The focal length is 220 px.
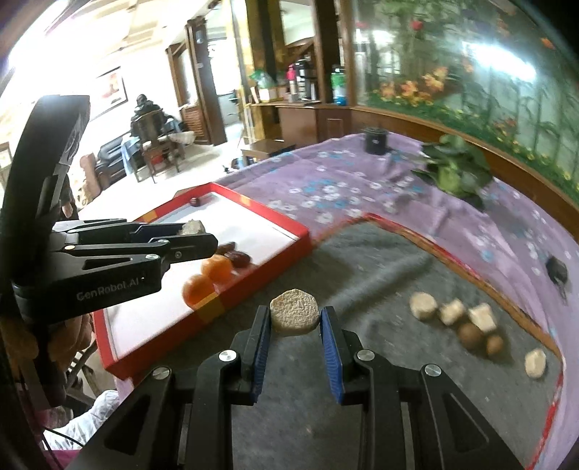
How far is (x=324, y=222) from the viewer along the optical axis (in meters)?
0.305

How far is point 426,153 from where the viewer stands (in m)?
0.344

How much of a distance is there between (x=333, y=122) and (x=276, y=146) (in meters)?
0.433

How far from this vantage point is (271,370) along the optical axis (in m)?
0.166

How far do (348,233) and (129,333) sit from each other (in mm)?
284

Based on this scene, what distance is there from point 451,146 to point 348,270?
0.307 meters

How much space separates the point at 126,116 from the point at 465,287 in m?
4.940

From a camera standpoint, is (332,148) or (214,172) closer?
(332,148)

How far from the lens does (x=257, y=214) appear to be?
31.4 cm

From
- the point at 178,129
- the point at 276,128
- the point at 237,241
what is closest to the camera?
the point at 237,241

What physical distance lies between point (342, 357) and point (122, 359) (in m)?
0.180

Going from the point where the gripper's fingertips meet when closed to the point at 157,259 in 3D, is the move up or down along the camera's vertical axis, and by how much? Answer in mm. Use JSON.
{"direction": "up", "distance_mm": 35}

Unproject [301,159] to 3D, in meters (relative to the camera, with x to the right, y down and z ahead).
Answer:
(0.023, -0.220, 0.472)

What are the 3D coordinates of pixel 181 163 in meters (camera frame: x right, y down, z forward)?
(-1.693, -1.438, 2.904)

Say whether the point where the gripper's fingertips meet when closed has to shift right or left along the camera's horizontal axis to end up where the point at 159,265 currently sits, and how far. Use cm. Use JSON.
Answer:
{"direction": "left", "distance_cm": 6.4}

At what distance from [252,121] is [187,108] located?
2.513 m

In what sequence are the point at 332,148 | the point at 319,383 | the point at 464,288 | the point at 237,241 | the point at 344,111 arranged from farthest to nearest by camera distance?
1. the point at 344,111
2. the point at 332,148
3. the point at 237,241
4. the point at 464,288
5. the point at 319,383

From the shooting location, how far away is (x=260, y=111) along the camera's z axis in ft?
5.814

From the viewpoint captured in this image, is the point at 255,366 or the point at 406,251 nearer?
the point at 255,366

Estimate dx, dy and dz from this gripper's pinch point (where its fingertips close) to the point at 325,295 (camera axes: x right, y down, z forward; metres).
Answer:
(0.031, 0.002, 0.085)

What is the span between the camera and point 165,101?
3119 mm

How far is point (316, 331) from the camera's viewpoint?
186 millimetres

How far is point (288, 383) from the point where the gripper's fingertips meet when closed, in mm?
70

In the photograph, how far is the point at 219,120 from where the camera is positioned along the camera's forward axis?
3.090 meters

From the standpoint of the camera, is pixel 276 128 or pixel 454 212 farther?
pixel 276 128

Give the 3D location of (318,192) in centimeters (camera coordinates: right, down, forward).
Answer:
(4.5, -11.0, 36.6)

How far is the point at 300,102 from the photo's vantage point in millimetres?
1393
